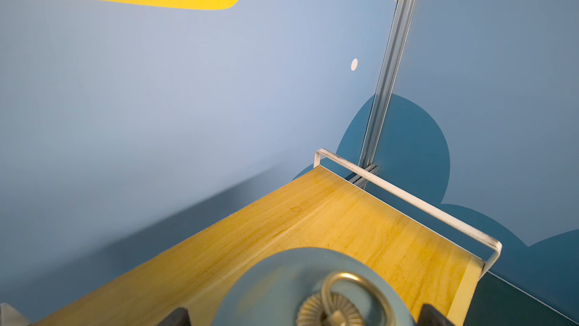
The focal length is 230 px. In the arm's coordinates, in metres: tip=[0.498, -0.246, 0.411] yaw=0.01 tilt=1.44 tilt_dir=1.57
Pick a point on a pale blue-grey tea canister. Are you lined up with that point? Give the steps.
Pale blue-grey tea canister: at (263, 311)
Where the gripper would land if lowered vertically: (303, 309)
Error right in the picture: about -0.015 m
Error up in the picture: about -0.008 m
Picture right, in the arm's axes = (cos(yaw), sin(yaw)) = (cos(0.01), sin(0.01)) = (1.000, 0.010)
Picture up, in the arm's axes = (-sin(yaw), cos(yaw)) = (-0.010, 1.000)
Move = error right * picture right + error up * picture up = -0.015 * (1.000, 0.010) + (-0.008) * (-0.010, 1.000) = (-0.015, -0.008) m
Target = tip + move = (0.498, -0.246) + (-0.015, -0.008) = (0.483, -0.254) m
Length of the move = sqrt((-0.015)^2 + (-0.008)^2) = 0.017 m
Lined up (within 0.02 m)? 0.017 < 0.02, so yes
